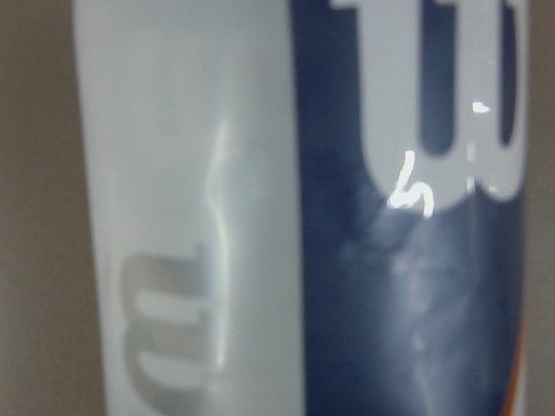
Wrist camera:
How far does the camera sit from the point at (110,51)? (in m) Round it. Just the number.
0.08
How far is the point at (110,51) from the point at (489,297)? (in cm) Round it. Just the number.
7
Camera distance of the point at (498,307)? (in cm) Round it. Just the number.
10
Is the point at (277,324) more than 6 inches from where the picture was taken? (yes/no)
No.
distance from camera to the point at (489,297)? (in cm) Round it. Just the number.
9
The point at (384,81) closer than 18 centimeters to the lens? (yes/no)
Yes.
